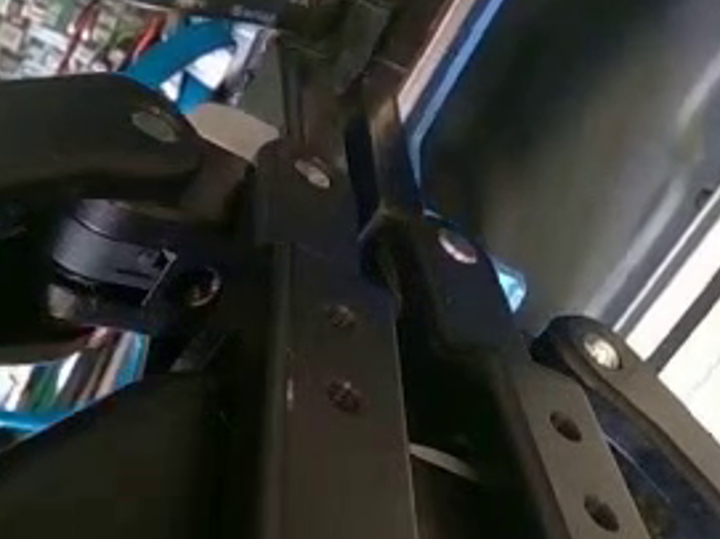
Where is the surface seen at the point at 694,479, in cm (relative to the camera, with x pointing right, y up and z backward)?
(3.2, -2.0, -10.8)

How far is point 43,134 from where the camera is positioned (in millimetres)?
99

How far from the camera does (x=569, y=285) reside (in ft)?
0.642

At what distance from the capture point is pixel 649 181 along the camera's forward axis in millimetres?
183

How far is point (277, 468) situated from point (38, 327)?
3.8 centimetres

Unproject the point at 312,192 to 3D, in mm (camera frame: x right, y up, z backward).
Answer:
(-6, 9, -119)

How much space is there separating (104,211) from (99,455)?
0.030m

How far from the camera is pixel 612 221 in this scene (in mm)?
191

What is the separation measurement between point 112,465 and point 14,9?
0.242m

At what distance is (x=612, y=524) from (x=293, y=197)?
0.048m

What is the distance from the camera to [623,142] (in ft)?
0.662

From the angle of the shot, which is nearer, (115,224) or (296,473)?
(296,473)

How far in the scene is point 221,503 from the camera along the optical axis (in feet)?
0.260

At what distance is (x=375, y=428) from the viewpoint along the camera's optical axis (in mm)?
86

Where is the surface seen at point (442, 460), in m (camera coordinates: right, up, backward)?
(0.007, -0.017, -0.099)

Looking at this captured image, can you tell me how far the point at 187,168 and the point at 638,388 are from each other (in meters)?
0.054

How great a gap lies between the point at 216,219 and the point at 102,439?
0.117 feet

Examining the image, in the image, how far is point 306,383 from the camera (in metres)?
0.086

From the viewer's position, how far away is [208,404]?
0.090 meters
